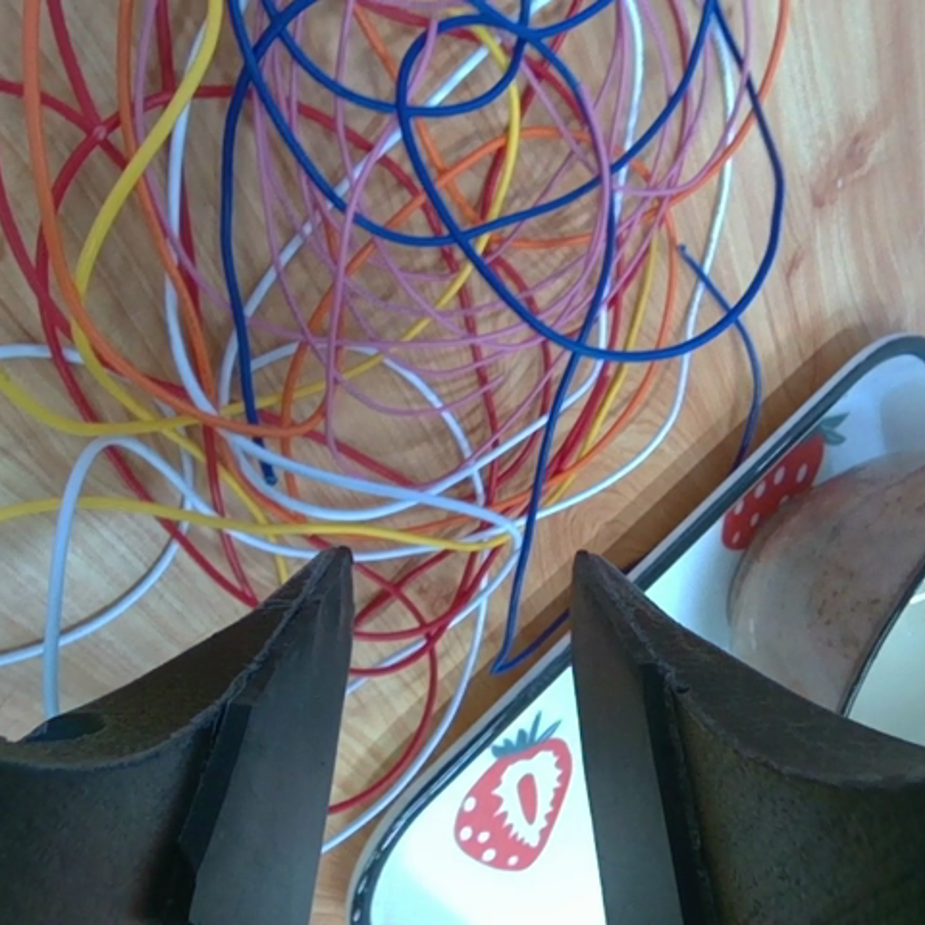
On screen, must the strawberry-print tray at pixel (478,856) move down or up to reach the beige bowl at pixel (906,573)?
up
Assuming the camera doesn't move, which way should the beige bowl at pixel (906,573) be pushed sideways so it sits in the horizontal centre of the image?
left
So in this shot, is the strawberry-print tray at pixel (478,856) right or left of the beige bowl at pixel (906,573)?
left
